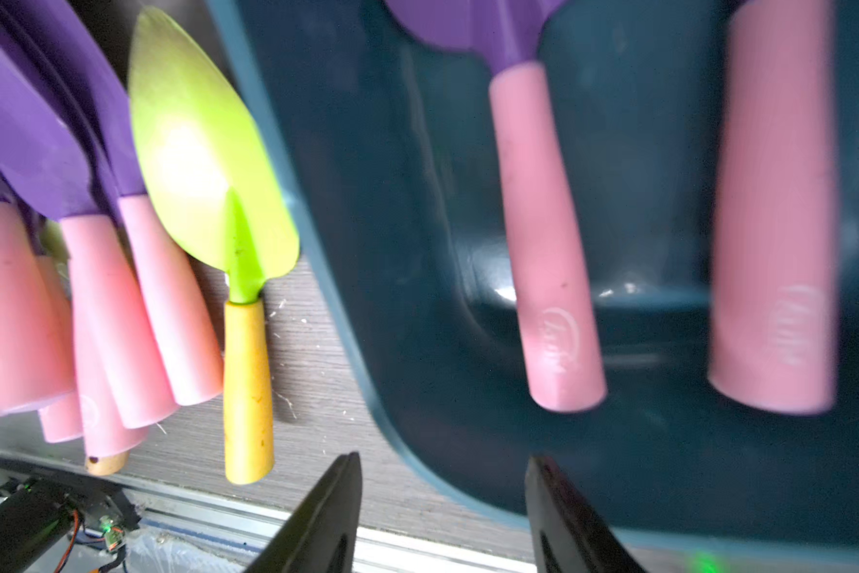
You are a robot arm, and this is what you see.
For the next grasp on the yellow handle at pixel (248, 393), shift left or shift right?
Answer:
left
Tell me the distance from the viewpoint to the yellow handle at pixel (248, 393). A rough figure will do. Spell it out.
Answer:
one hundred seventy-seven millimetres
